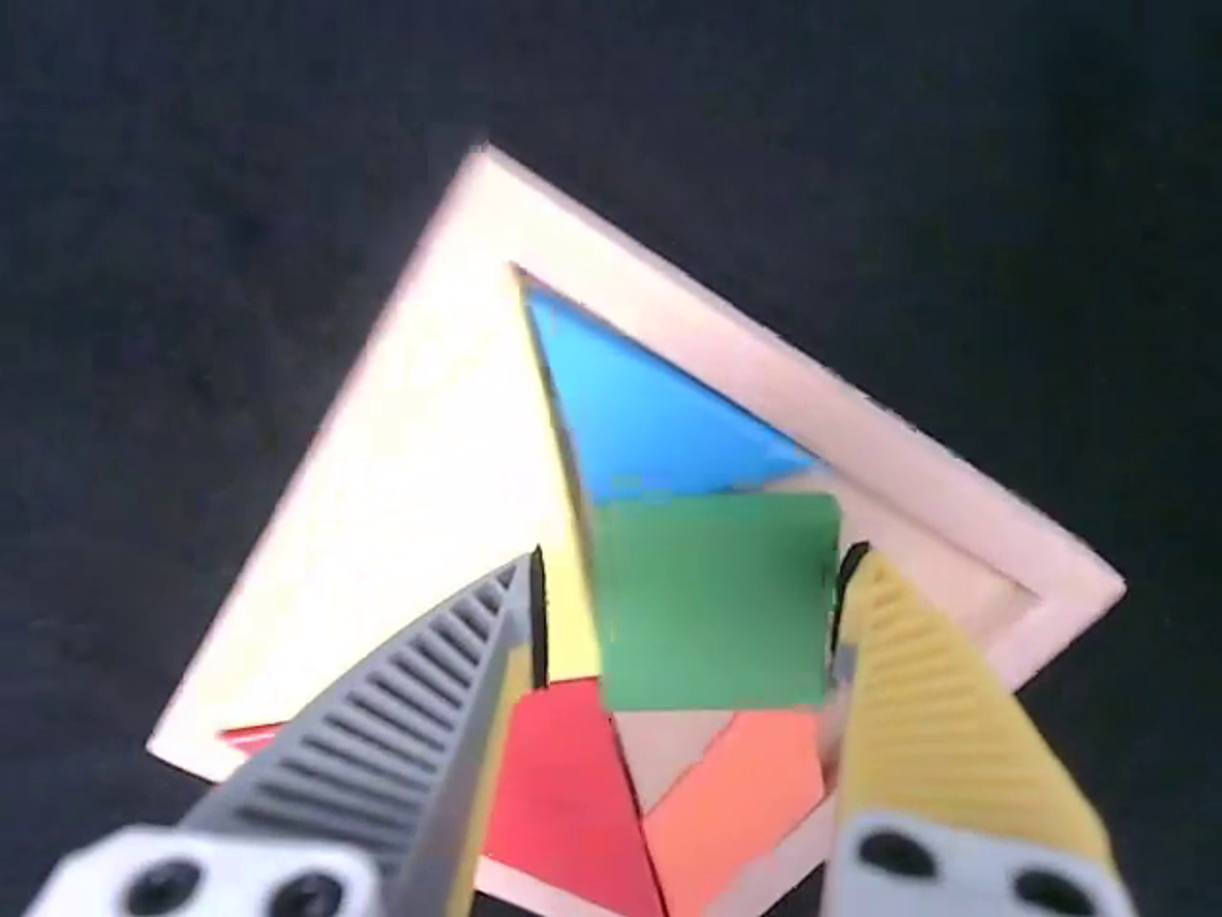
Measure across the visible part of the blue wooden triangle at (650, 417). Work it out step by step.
Physical span ≈ 2.5 cm
Endpoints: (598, 503), (680, 369)
Span in pixels = √((680 - 598)² + (503 - 369)²) = 157 px
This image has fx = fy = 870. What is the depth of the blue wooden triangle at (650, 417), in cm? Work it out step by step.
Depth = focal length · physical span / span in pixels = 870 · 2.5 / 157 = 13.9 cm
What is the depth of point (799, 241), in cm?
11.9
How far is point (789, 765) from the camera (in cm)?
15.8
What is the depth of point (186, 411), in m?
0.14
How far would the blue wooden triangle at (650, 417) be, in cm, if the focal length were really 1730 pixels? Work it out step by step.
Depth = focal length · physical span / span in pixels = 1730 · 2.5 / 157 = 27.5 cm
